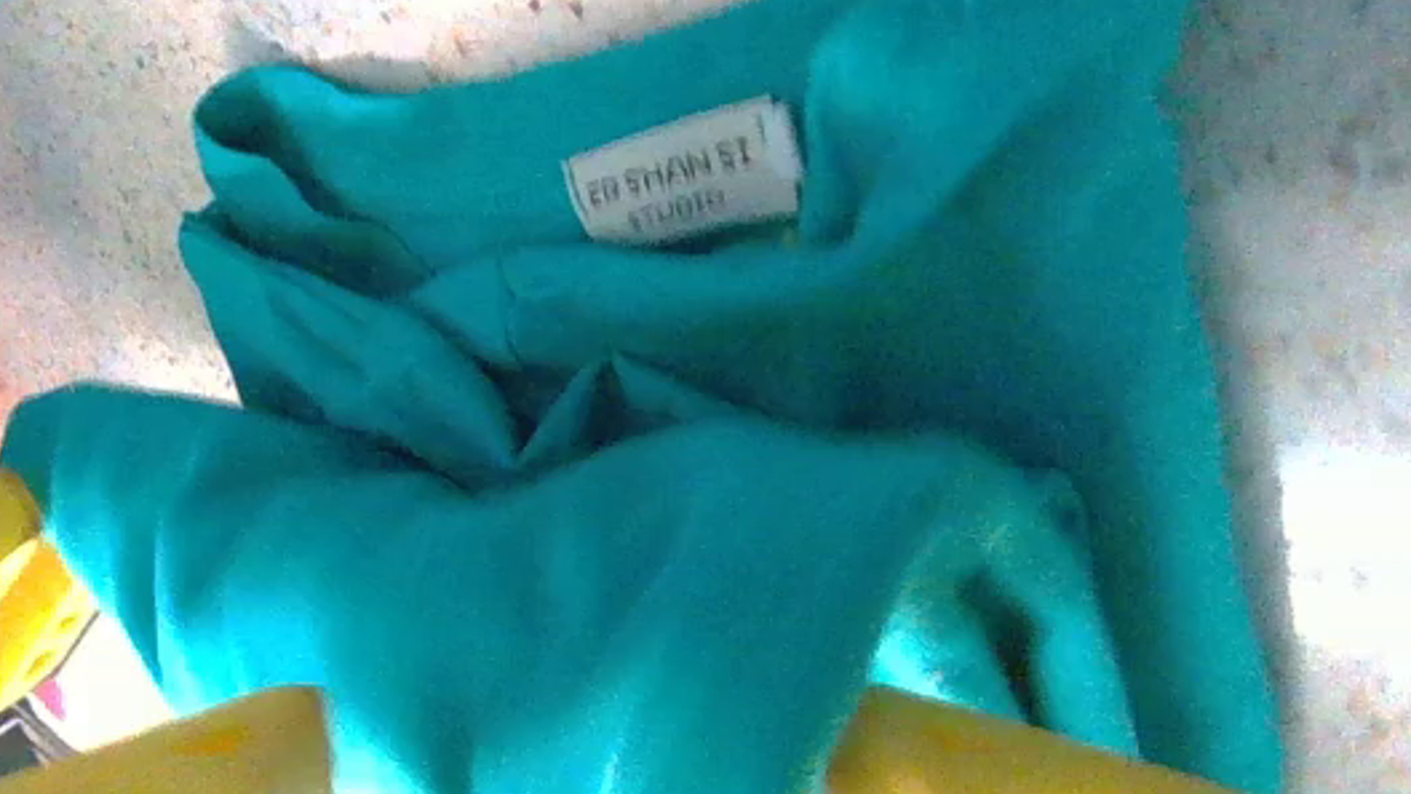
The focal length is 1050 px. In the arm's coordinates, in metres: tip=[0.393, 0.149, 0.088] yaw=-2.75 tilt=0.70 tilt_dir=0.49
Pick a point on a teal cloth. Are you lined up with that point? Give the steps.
Teal cloth: at (762, 501)
Where the gripper would land if it went straight down: (636, 682)
Error right in the image ≈ 0.000 m
Error up in the image ≈ 0.009 m
Image right, in the arm's axes = (cos(yaw), sin(yaw)) = (cos(-2.75), sin(-2.75)) = (-0.924, -0.382)
Image up, in the arm's axes = (-sin(yaw), cos(yaw)) = (0.382, -0.924)
Move = error right × image right + error up × image up = 0.000 × (-0.924, -0.382) + 0.009 × (0.382, -0.924) = (0.003, -0.008) m
Target = tip + move = (0.393, 0.149) + (0.003, -0.008) = (0.396, 0.141) m
Length of the move = √(0.003² + (-0.008)²) = 0.009 m
Lined up (within 0.02 m)? 0.009 < 0.02, so yes
